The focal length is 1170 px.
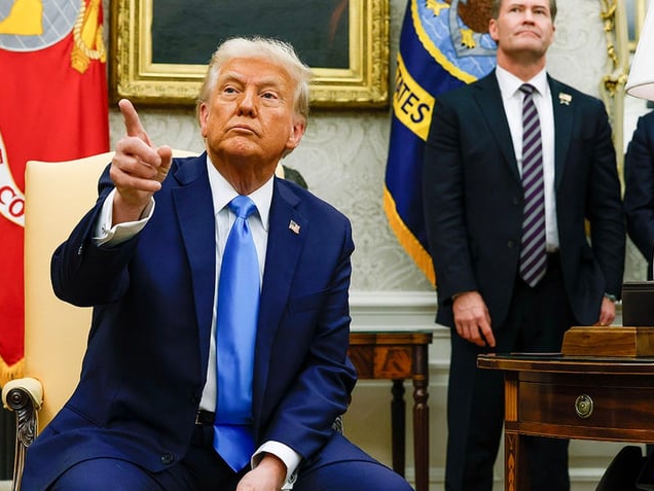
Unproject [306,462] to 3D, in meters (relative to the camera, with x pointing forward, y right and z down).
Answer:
(2.42, -0.04, 0.45)

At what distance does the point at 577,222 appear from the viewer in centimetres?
425

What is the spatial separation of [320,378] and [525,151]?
197 cm

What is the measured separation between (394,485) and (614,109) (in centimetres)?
324

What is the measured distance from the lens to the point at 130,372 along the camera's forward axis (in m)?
2.41

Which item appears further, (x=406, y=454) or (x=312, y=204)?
(x=406, y=454)

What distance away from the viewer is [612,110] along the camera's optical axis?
5161mm

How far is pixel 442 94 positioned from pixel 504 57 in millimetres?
267

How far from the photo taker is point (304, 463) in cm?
242

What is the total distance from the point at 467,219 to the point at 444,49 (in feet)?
3.17

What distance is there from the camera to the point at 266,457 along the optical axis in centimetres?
235

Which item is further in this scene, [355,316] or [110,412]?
[355,316]

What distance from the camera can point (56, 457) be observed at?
229cm

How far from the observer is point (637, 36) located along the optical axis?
17.0ft

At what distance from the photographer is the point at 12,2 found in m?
4.46

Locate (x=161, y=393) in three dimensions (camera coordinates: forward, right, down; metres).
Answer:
(2.39, -0.34, 0.30)

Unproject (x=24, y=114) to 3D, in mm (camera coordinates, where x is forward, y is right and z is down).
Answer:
(4496, -1173, -506)

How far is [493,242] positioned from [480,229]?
0.07 meters

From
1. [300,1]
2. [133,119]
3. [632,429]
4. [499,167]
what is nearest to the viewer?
[133,119]

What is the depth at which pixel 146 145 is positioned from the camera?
6.92 ft

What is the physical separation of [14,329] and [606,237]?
7.46ft

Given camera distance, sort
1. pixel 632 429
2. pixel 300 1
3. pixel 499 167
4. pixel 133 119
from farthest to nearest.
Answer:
pixel 300 1 > pixel 499 167 > pixel 632 429 > pixel 133 119

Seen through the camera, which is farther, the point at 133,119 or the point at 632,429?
the point at 632,429
